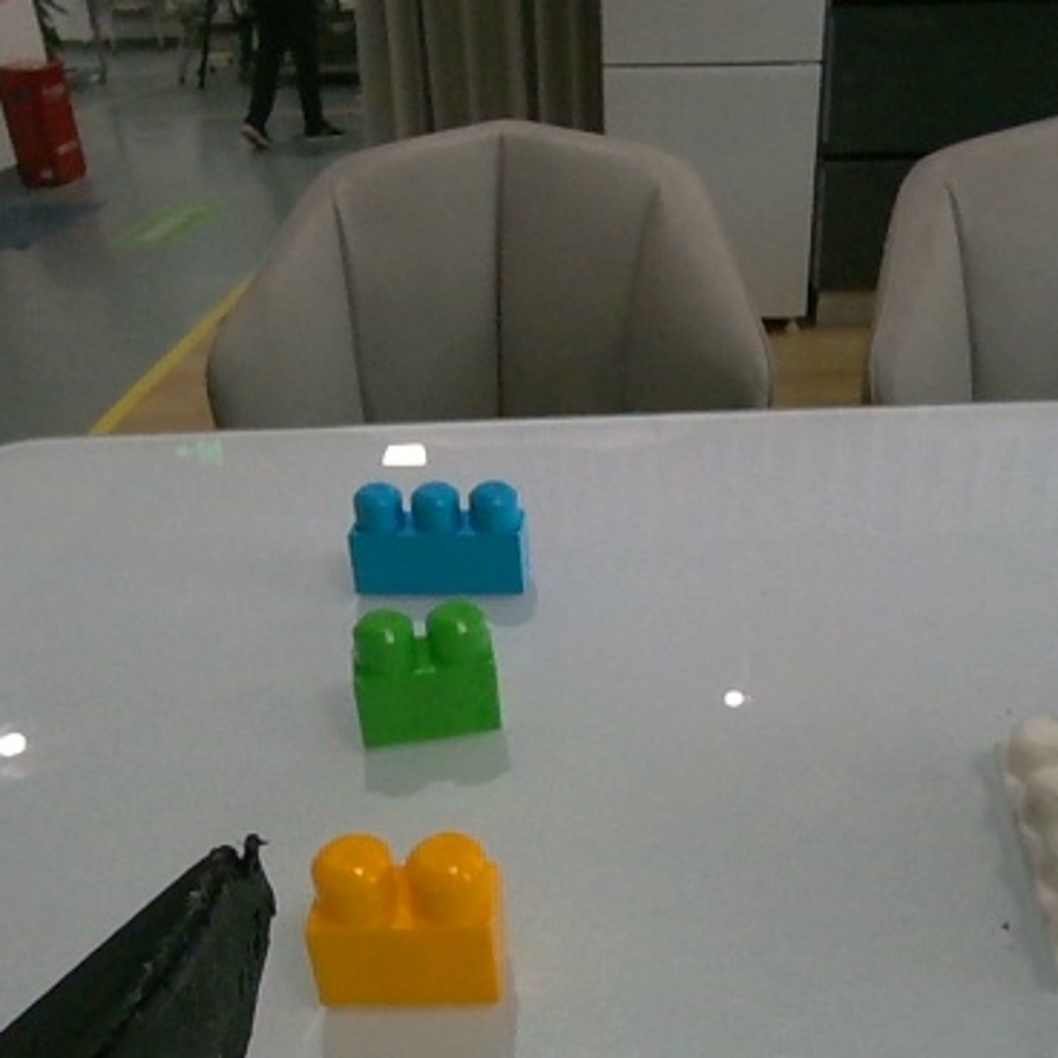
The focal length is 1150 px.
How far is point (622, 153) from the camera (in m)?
0.965
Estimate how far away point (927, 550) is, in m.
0.680
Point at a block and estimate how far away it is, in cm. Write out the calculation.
Location: (401, 935)
Edges: (306, 920), (501, 920)
Size in pixels = 501 - 306 = 195 px
Physical size ~ 6.5 cm
Depth = focal length * physical size / size in pixels = 1150 * 6.5 / 195 = 38.3 cm
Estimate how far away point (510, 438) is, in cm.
86.1
